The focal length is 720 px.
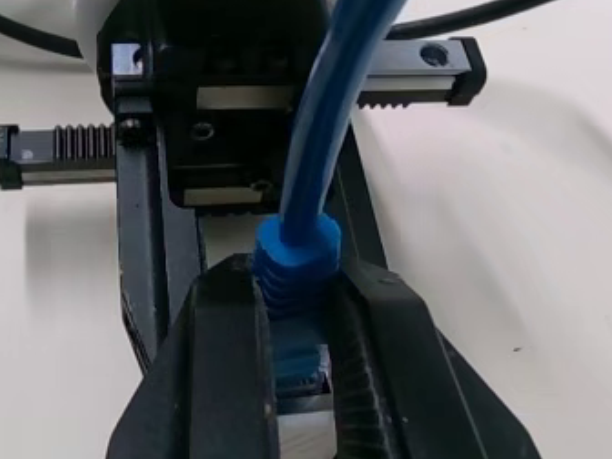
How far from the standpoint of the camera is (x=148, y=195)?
0.417 ft

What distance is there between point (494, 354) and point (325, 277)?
0.090m

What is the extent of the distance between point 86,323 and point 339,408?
0.290ft

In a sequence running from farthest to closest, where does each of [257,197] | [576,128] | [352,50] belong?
[576,128], [257,197], [352,50]

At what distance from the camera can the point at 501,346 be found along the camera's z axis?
0.547 feet

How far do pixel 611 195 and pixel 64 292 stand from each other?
0.144 meters

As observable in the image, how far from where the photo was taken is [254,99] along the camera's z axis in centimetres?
13.8

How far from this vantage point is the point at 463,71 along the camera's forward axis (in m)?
0.156

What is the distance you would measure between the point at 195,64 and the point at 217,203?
0.140ft

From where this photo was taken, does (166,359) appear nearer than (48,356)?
Yes

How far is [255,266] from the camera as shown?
0.088 metres

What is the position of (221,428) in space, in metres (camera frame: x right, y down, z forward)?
(-0.008, 0.018, 0.065)

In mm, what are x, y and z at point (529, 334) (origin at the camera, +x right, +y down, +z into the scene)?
(49, 24, 170)

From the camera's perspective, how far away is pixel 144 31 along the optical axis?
0.135 meters

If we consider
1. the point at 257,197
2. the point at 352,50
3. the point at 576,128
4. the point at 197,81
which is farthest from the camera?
the point at 576,128

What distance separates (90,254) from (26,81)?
7.5 cm

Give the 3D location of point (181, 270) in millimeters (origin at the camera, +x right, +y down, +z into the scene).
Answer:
(-21, 7, 117)

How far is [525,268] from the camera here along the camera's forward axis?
182 mm

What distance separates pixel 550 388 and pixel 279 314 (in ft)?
0.301

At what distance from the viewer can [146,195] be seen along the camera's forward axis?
12.7 cm

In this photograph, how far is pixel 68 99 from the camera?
8.08 inches

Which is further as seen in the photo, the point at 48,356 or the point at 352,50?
the point at 48,356

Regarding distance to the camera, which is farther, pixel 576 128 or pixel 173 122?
pixel 576 128
